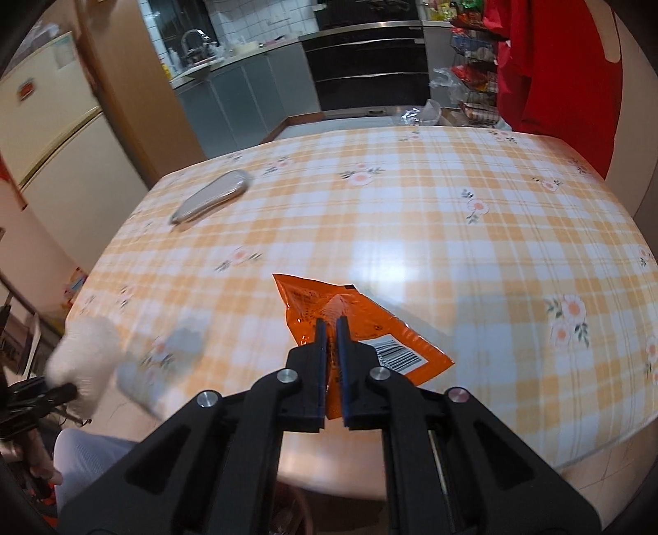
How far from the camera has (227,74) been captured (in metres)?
1.19

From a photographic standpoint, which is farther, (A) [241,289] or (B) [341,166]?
(B) [341,166]

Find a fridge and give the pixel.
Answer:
(49,136)

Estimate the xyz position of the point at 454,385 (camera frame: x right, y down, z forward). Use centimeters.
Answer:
(10.1, 9.8, 17.0)

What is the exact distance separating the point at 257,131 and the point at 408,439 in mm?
1952

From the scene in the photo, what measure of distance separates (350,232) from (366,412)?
0.825ft

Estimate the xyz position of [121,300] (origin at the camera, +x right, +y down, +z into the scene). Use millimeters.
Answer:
(-373, 65, 336)

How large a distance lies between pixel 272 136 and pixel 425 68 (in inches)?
51.26

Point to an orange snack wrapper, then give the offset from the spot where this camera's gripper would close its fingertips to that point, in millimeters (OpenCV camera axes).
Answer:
(362,321), offset (19, -1, 23)

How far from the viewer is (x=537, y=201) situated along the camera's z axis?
263mm

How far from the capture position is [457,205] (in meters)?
0.29

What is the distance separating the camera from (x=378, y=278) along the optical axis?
25.2 cm

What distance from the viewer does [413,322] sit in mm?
214

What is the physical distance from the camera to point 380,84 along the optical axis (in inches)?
60.39

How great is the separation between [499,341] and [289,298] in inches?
7.19

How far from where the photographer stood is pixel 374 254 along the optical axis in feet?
0.89

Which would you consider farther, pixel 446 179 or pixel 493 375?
pixel 446 179

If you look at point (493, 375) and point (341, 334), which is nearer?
point (341, 334)

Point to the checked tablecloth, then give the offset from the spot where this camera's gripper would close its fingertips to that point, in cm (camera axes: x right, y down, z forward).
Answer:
[411, 214], offset (10.0, -9.7, 16.8)

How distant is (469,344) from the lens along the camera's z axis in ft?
0.61
